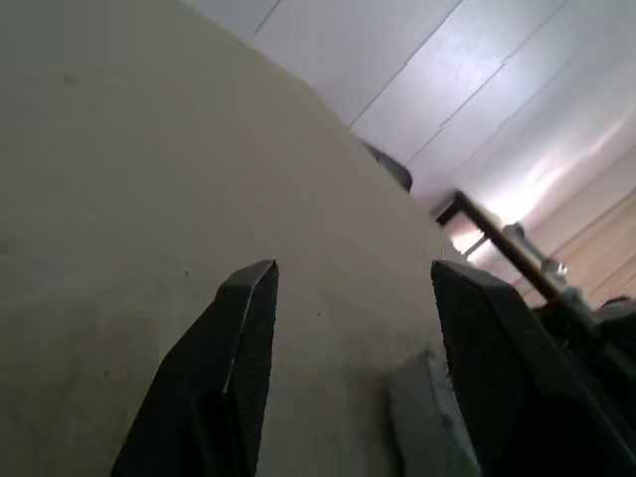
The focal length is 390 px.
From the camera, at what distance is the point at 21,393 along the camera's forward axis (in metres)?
0.087

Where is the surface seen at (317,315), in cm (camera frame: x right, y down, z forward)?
(-0.1, 3.8, 19.8)

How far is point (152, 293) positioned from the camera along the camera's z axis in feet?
0.437

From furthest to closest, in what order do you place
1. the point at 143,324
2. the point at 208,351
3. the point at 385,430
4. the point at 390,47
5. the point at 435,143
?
the point at 435,143, the point at 390,47, the point at 385,430, the point at 143,324, the point at 208,351

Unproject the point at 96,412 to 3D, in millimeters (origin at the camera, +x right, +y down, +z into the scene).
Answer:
(-54, 42, 94)

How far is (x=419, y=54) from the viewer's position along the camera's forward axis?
884 mm

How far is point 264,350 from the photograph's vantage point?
0.090 meters

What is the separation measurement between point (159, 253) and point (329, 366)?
86mm

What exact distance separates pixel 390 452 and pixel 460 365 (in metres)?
0.093

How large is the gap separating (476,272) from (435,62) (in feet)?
3.190

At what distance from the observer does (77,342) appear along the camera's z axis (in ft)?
0.339

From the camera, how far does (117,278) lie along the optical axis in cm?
12.8

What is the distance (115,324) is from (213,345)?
64 mm

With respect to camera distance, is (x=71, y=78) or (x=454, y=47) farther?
(x=454, y=47)

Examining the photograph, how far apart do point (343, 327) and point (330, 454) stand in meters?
0.079

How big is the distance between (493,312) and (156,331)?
3.92 inches

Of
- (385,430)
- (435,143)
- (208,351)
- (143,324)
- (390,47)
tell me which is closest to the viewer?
(208,351)

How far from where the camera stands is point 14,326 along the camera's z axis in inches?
3.78

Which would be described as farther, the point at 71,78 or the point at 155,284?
the point at 71,78

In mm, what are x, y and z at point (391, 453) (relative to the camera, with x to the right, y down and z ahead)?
(29, 87, 158)

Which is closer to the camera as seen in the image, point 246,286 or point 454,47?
point 246,286

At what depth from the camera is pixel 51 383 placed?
92 millimetres

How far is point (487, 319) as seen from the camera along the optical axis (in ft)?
0.241
